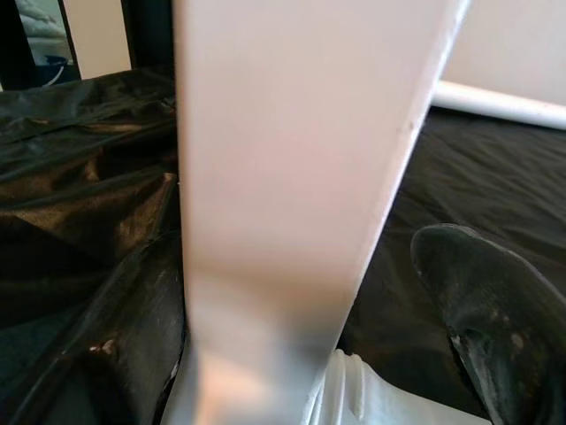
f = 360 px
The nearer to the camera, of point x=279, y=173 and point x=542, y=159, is point x=279, y=173.
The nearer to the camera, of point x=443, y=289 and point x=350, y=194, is point x=350, y=194.
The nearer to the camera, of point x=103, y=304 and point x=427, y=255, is point x=103, y=304.
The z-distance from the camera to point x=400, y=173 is 0.063 m.
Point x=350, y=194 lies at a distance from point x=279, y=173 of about 0.013 m.
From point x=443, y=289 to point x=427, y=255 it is 0.009 m.
